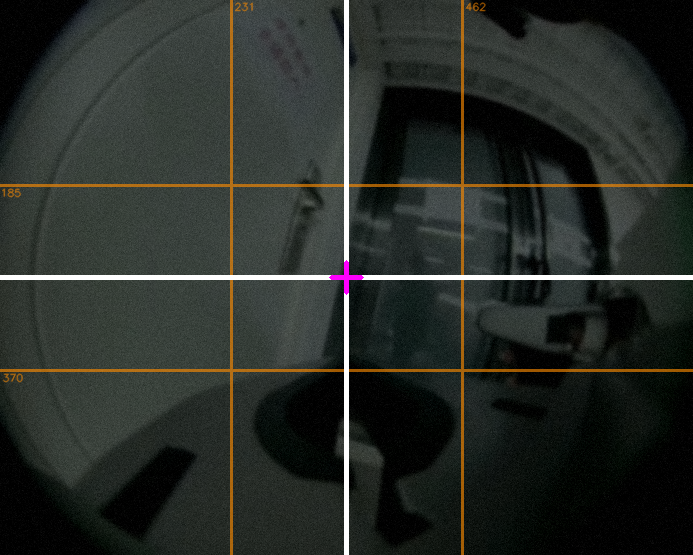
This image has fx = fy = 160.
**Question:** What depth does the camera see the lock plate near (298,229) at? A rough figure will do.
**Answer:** Approximately 415 millimeters.

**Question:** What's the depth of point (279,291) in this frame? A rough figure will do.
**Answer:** Approximately 404 millimeters.

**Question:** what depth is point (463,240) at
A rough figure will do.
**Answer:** Approximately 731 millimeters.

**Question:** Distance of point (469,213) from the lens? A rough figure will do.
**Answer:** Approximately 731 millimeters.

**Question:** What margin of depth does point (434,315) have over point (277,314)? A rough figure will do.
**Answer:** Approximately 332 millimeters.

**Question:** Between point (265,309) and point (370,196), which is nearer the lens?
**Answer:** Point (265,309).

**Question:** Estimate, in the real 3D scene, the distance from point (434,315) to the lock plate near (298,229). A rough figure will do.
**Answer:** Approximately 726 millimeters.

